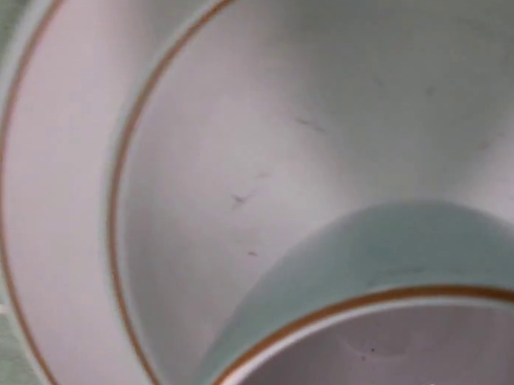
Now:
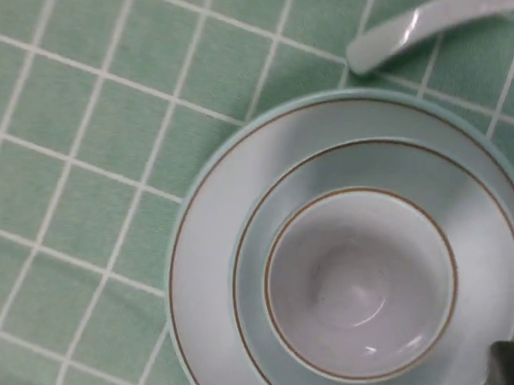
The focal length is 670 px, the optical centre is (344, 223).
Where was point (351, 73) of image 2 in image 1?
out of view
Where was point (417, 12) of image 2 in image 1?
out of view
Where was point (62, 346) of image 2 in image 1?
out of view
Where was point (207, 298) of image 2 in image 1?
[94, 326]
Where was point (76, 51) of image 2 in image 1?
out of view
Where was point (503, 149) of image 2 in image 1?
out of view
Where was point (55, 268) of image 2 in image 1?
out of view
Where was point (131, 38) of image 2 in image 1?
out of view
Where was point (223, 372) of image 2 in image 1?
out of view
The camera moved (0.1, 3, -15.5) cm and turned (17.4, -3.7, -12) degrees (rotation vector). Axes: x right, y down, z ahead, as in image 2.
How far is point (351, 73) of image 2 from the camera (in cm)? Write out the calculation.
In image 1: out of view, so can't triangulate
Depth by eye: about 34.2 cm
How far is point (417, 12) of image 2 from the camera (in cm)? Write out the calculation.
In image 1: out of view, so can't triangulate
Depth by eye: about 32.7 cm
